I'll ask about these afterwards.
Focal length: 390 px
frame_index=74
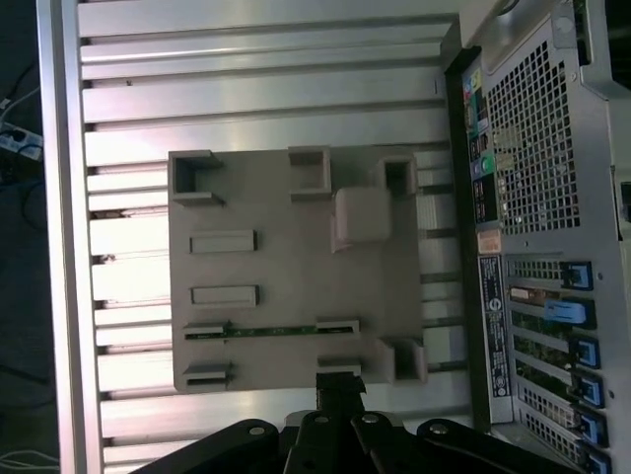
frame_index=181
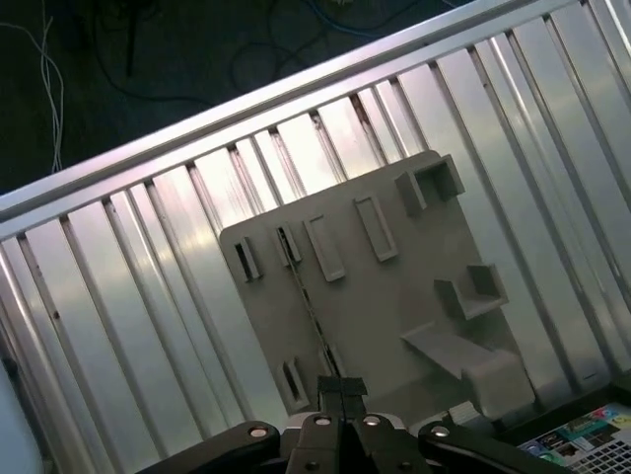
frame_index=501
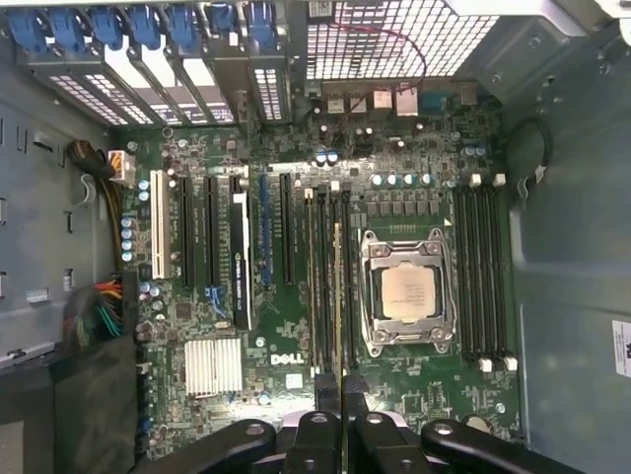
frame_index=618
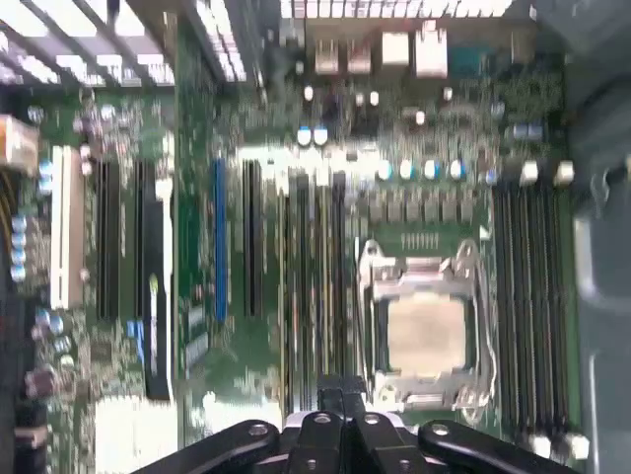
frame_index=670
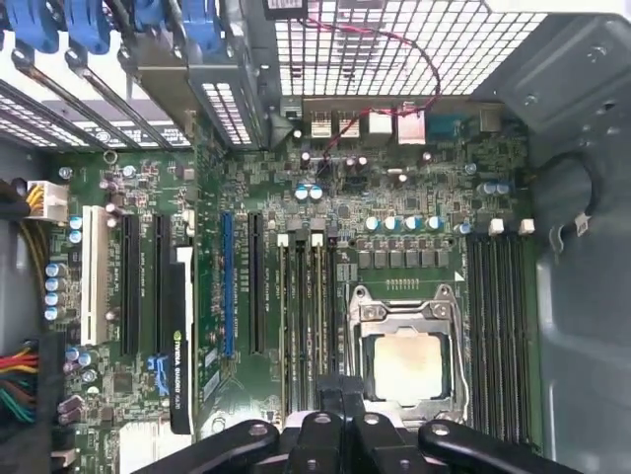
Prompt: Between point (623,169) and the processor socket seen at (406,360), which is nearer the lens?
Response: Point (623,169).

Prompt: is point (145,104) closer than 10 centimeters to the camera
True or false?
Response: False.

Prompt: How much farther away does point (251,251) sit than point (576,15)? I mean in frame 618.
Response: 6.0 centimeters.

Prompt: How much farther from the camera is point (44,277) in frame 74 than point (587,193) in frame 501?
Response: 92.0 centimeters.

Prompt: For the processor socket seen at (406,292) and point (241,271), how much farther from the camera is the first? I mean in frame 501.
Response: 6.5 centimeters.

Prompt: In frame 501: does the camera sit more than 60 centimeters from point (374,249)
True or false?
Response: False.

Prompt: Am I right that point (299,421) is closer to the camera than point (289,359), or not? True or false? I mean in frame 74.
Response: True.

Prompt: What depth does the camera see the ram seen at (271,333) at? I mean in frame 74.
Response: 33.2 centimeters.

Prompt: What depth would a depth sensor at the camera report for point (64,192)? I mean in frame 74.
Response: 34.5 centimeters.

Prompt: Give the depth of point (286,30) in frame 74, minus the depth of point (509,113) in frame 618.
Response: 12.1 centimeters.

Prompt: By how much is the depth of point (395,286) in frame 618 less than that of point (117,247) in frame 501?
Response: 9.2 centimeters.

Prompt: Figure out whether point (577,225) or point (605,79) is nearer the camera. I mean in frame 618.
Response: Point (605,79).

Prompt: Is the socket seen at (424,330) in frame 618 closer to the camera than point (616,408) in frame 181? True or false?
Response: True.

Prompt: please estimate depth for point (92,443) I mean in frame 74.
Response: 33.5 centimeters.

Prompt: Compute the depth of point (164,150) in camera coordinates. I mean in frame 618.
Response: 22.7 centimeters.

